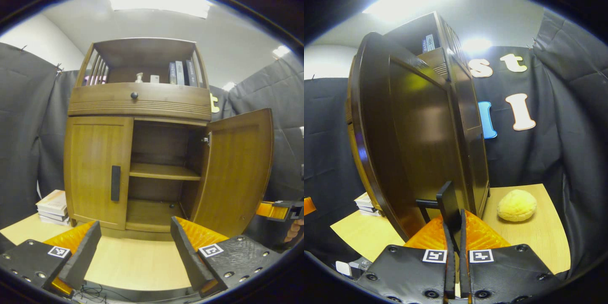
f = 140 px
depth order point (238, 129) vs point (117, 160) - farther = point (117, 160)
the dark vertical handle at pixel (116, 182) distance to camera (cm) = 47
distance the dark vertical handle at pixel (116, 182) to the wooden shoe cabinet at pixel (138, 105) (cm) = 35
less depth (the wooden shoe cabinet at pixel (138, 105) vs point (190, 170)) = wooden shoe cabinet at pixel (138, 105)
